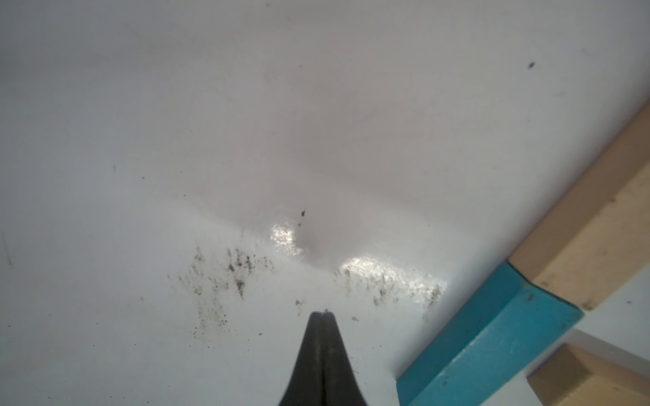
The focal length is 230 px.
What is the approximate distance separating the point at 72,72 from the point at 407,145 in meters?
0.14

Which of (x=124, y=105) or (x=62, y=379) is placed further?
(x=62, y=379)

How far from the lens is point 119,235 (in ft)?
0.39

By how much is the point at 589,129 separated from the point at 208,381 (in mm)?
228

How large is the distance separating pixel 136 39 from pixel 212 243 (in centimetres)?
8.4

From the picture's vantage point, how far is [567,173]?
0.283ft

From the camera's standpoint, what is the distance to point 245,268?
0.12 m

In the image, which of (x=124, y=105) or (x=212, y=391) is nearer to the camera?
(x=124, y=105)

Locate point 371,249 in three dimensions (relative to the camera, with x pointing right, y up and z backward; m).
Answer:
(0.023, -0.022, -0.106)

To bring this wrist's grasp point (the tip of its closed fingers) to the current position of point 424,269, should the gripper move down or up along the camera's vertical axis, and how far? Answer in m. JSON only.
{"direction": "up", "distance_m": 0.019}

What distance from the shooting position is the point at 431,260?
10.5 cm

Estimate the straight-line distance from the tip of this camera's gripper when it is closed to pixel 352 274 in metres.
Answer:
0.03

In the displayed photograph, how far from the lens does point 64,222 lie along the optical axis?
0.390ft

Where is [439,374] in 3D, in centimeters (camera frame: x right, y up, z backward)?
(5.6, -7.8, -10.8)

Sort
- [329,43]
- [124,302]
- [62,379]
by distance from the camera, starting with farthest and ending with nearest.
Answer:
[62,379]
[124,302]
[329,43]

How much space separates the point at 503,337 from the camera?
9.7 centimetres

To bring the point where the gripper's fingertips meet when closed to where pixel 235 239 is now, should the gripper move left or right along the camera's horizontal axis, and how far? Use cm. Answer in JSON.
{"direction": "left", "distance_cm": 4.2}

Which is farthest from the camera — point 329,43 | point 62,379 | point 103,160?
point 62,379

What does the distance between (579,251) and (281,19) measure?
0.13 metres

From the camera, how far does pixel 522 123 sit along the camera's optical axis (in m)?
0.08

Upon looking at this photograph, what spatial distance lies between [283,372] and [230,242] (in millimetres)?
87

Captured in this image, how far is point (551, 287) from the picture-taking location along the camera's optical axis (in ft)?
0.29

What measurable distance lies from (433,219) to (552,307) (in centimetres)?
5.4

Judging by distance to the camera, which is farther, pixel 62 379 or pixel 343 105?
pixel 62 379

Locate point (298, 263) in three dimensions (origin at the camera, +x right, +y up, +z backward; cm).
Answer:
(-1.2, -3.0, -11.3)

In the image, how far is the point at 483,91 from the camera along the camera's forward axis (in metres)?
0.08

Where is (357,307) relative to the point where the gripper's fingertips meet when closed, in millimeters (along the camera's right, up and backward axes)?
(18, -2, -22)
